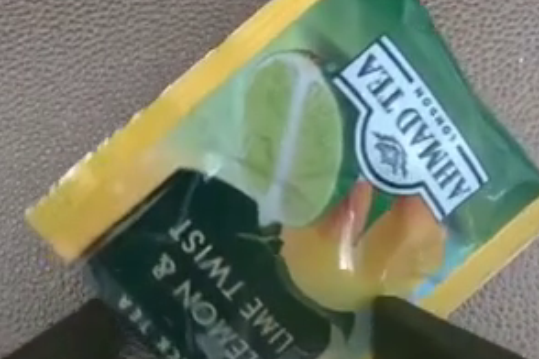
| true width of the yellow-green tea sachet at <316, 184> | 7 cm. |
